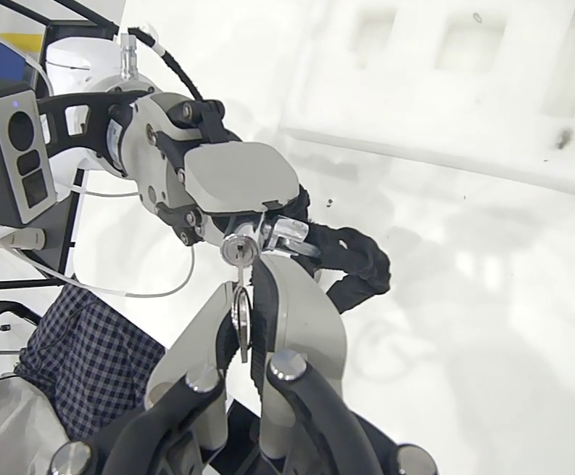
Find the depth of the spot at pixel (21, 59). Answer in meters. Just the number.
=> 1.656
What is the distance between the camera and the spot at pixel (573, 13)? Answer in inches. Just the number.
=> 11.6
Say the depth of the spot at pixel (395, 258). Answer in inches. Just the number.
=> 14.9
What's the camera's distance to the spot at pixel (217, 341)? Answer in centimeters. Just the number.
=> 9.9
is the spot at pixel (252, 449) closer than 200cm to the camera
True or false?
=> True.
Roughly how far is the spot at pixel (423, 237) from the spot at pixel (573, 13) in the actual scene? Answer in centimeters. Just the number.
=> 21.6
